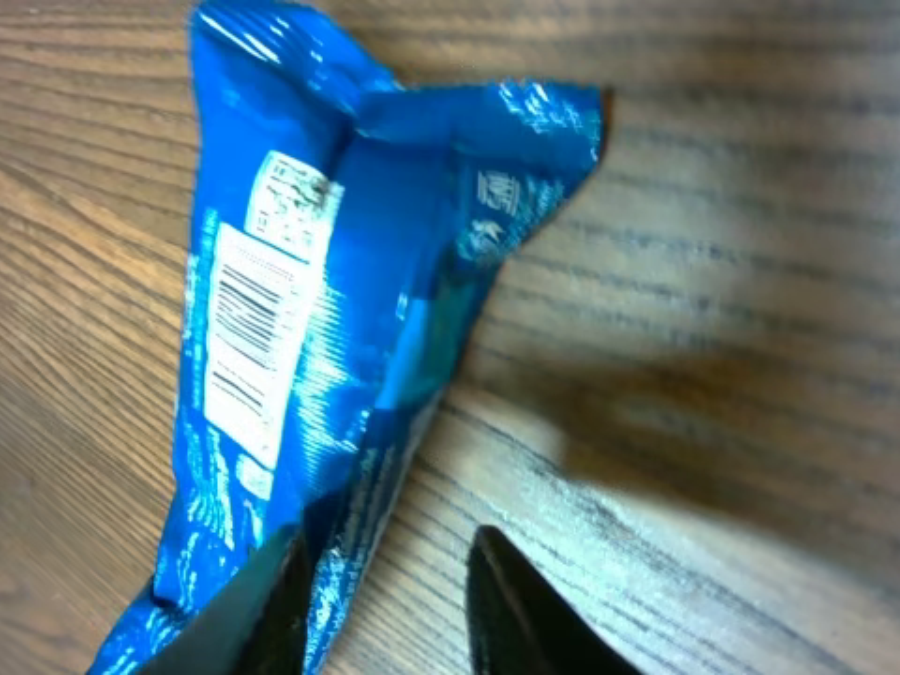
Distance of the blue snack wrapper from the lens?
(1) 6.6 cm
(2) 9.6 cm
2

